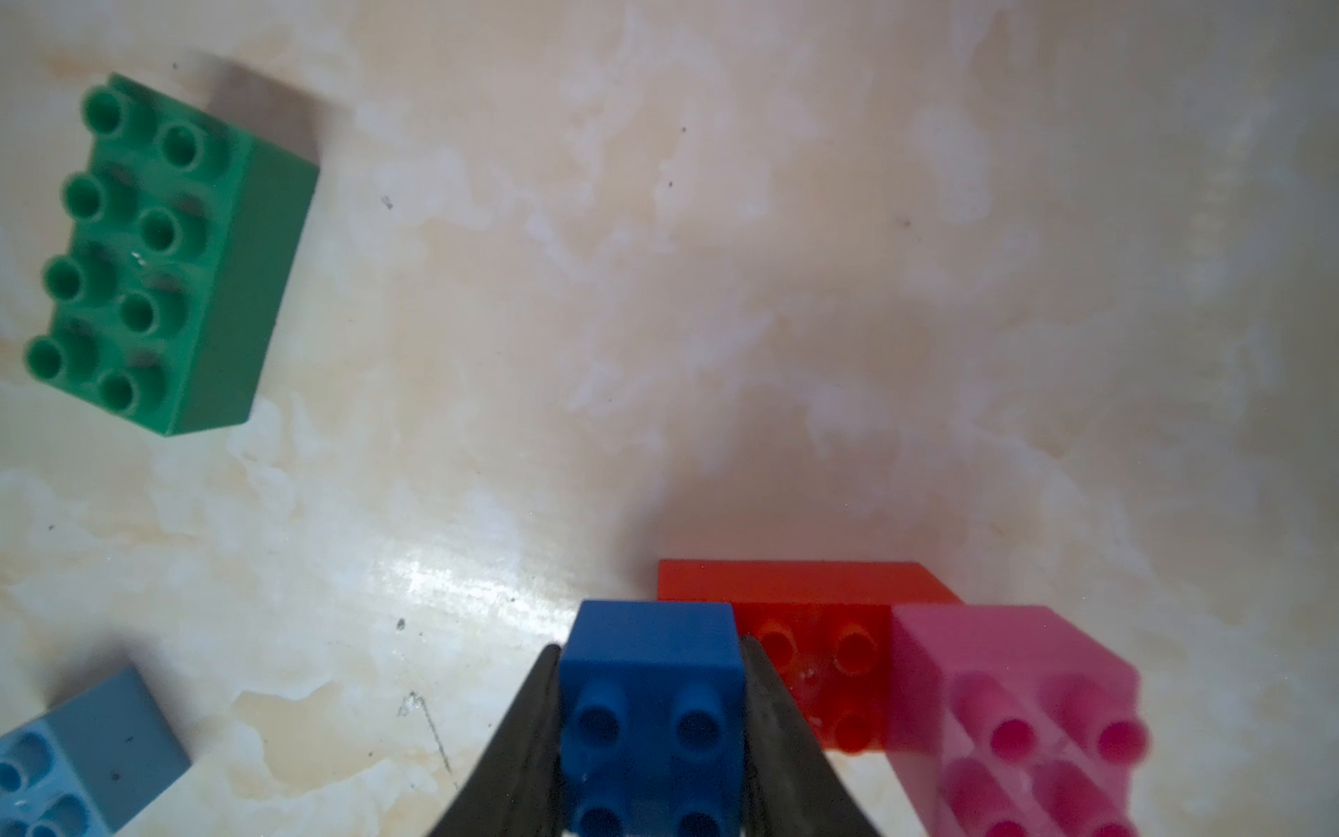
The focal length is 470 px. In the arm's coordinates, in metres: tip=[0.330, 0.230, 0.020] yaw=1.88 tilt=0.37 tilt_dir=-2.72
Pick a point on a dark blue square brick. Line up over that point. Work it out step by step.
Dark blue square brick: pixel (653, 717)
Spot straight below the gripper: (657, 673)
Offset right in the picture ≈ 0.000 m
Offset up in the picture ≈ 0.006 m, after correcting for the viewing angle (in raw pixels, the point is below the landing spot)
Picture right, in the arm's axes = (cos(yaw), sin(yaw)) = (cos(1.88), sin(1.88)) = (-0.304, 0.953)
Picture up, in the arm's axes = (-sin(yaw), cos(yaw)) = (-0.953, -0.304)
Move = offset right × picture right + offset up × picture up = 0.000 × (-0.304, 0.953) + 0.006 × (-0.953, -0.304) = (-0.006, -0.002) m
Target = tip + move = (0.330, 0.230) + (-0.006, -0.002) = (0.324, 0.228) m
Distance to move = √((-0.006)² + (-0.002)²) = 0.006 m
Lined up already (within 0.02 m)? 0.006 < 0.02, so yes
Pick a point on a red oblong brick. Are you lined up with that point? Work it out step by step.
Red oblong brick: pixel (803, 587)
Spot straight below the gripper: (657, 673)
Offset right in the picture ≈ 0.030 m
Offset up in the picture ≈ 0.016 m
Picture right, in the arm's axes = (cos(yaw), sin(yaw)) = (cos(1.88), sin(1.88)) = (-0.304, 0.953)
Picture up, in the arm's axes = (-sin(yaw), cos(yaw)) = (-0.953, -0.304)
Move = offset right × picture right + offset up × picture up = 0.030 × (-0.304, 0.953) + 0.016 × (-0.953, -0.304) = (-0.024, 0.024) m
Target = tip + move = (0.330, 0.230) + (-0.024, 0.024) = (0.306, 0.254) m
Distance to move = √((-0.024)² + 0.024²) = 0.034 m
Lined up (within 0.02 m)? 0.034 ≥ 0.02, so no
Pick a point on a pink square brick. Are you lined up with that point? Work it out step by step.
Pink square brick: pixel (1015, 726)
Spot straight below the gripper: (657, 673)
Offset right in the picture ≈ 0.057 m
Offset up in the picture ≈ 0.006 m, after correcting for the viewing angle (in raw pixels, the point is below the landing spot)
Picture right, in the arm's axes = (cos(yaw), sin(yaw)) = (cos(1.88), sin(1.88)) = (-0.304, 0.953)
Picture up, in the arm's axes = (-sin(yaw), cos(yaw)) = (-0.953, -0.304)
Move = offset right × picture right + offset up × picture up = 0.057 × (-0.304, 0.953) + 0.006 × (-0.953, -0.304) = (-0.023, 0.052) m
Target = tip + move = (0.330, 0.230) + (-0.023, 0.052) = (0.307, 0.282) m
Distance to move = √((-0.023)² + 0.052²) = 0.057 m
Lined up (within 0.02 m)? 0.057 ≥ 0.02, so no
